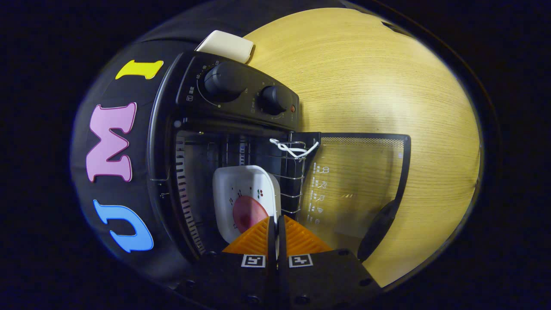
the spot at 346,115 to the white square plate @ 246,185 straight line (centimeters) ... 17.8
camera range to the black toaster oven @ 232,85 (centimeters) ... 8.9
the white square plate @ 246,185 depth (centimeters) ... 18.3
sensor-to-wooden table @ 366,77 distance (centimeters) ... 14.4
